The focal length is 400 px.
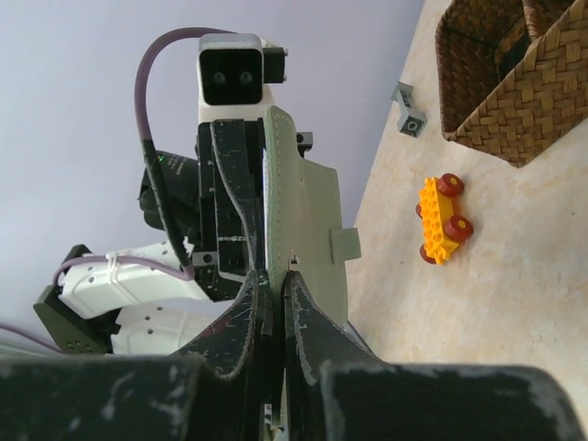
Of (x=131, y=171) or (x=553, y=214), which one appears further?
(x=131, y=171)

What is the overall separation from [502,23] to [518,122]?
19.0 centimetres

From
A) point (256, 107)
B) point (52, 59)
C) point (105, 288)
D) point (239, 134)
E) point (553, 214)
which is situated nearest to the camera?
point (239, 134)

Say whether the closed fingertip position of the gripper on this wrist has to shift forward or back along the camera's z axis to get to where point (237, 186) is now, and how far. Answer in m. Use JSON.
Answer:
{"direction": "forward", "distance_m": 0.098}

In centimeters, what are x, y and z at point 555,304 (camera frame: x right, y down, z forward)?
(19.2, 6.2, 29.1)

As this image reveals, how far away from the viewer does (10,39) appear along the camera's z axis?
725 millimetres

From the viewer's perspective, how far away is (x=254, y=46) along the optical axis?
0.836 feet

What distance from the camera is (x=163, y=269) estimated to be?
40.0cm

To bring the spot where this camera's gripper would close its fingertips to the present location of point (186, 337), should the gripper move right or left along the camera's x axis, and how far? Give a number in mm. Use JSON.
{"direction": "left", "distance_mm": 132}

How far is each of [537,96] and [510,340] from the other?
0.634 feet

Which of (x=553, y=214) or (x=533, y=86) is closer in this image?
(x=533, y=86)

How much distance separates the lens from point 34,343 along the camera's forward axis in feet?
2.607

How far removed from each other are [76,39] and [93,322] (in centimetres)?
56.4

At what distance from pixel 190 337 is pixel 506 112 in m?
0.425

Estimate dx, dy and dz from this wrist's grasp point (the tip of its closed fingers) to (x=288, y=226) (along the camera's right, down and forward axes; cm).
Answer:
(0.4, -1.9, 0.0)

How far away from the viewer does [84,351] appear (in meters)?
0.486

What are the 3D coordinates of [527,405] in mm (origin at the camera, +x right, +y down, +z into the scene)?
(18, 15, 31)

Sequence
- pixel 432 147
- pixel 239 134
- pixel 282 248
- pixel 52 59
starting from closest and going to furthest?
pixel 282 248 → pixel 239 134 → pixel 432 147 → pixel 52 59

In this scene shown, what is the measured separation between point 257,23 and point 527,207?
64.9 centimetres

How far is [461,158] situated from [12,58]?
2.633 ft

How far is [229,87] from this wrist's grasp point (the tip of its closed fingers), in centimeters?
17.0

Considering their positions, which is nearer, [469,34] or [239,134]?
[239,134]

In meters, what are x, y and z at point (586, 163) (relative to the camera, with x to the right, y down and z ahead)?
(0.222, -0.044, 0.301)

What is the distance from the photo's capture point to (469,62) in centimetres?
43.8

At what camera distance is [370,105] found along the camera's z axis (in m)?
0.844

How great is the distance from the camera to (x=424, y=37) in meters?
0.720

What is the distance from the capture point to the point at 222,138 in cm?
25.4
